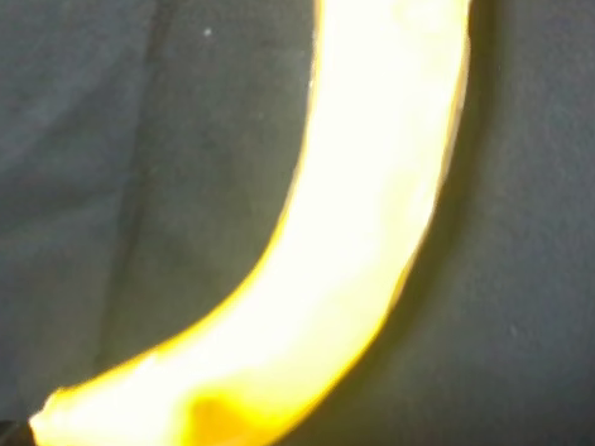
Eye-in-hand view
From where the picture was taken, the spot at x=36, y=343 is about 19.3 centimetres away.
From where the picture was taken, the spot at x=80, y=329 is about 19.2 centimetres away.
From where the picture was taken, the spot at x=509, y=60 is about 18.4 centimetres away.
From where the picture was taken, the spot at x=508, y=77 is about 18.5 centimetres away.
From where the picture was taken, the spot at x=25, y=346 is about 19.3 centimetres away.
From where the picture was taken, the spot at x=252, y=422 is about 16.8 centimetres away.
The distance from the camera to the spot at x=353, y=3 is 15.8 centimetres.
